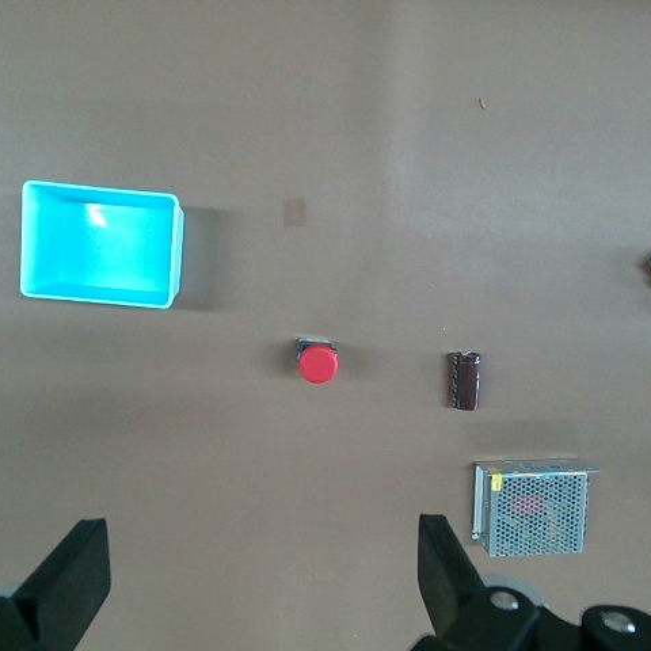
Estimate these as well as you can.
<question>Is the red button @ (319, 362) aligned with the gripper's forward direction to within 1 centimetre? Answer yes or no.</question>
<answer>No.</answer>
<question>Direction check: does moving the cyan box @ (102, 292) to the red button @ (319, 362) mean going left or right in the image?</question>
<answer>Right.</answer>
